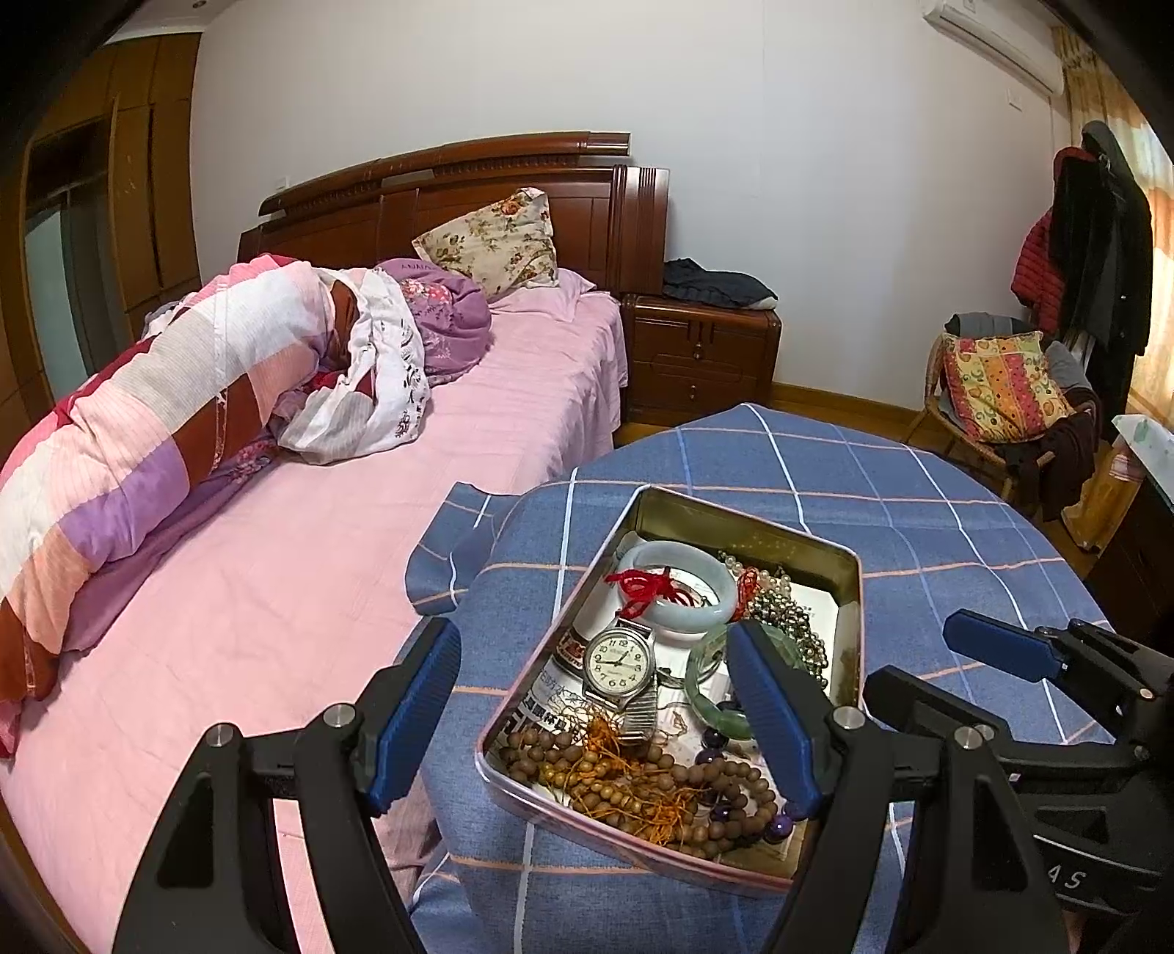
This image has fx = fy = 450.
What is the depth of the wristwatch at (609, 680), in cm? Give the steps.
Real size: about 3.6 cm
Edges: (582, 680), (657, 680)
Size in the image = 657 - 582 = 75 px
Distance from the camera = focal length * real size / size in the image = 450 * 3.6 / 75 = 21.6 cm
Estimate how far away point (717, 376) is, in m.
1.445
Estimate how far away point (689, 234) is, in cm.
149.1
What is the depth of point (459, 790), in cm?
17.0
